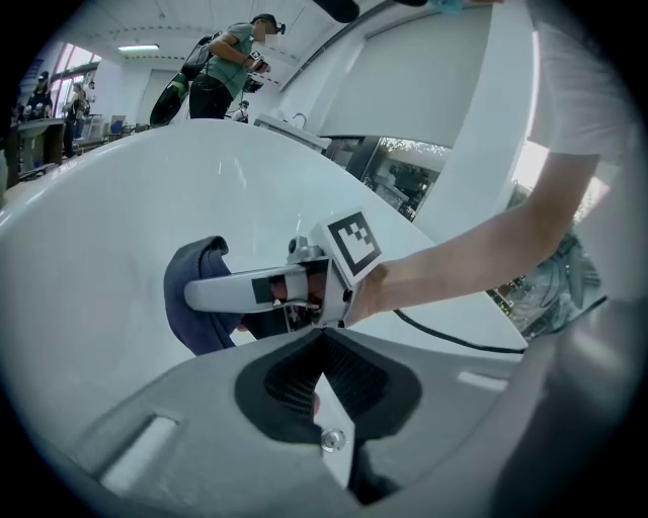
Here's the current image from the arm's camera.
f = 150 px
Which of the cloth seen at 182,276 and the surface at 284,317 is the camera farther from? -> The surface at 284,317
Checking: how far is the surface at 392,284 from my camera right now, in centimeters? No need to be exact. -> 19 centimeters
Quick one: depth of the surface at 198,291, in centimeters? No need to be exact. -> 10 centimeters
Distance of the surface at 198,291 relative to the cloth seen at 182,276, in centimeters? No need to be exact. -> 2 centimeters
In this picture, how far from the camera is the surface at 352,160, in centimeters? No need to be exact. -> 111 centimeters
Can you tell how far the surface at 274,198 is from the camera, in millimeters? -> 650 millimeters
